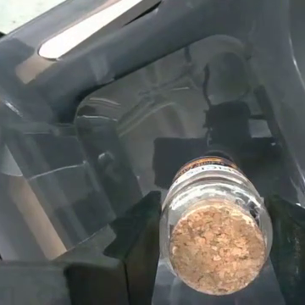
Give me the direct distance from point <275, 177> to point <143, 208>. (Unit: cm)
10.8 cm.

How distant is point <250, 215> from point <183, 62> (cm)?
11.7 cm.

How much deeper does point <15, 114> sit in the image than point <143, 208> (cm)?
5.4 cm.

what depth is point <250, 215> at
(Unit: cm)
8.1 cm.

